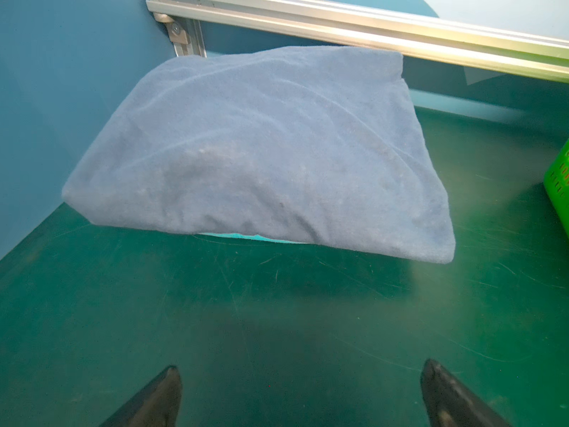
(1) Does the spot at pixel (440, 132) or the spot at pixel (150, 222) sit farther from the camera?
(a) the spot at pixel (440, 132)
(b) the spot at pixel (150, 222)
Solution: a
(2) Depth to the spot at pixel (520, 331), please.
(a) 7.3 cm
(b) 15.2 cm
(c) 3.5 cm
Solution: b
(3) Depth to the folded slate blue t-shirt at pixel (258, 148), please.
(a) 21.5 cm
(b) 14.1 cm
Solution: b
